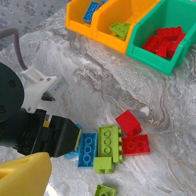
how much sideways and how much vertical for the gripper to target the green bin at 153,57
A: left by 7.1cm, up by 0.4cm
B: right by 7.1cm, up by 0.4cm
B
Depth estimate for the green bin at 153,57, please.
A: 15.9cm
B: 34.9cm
B
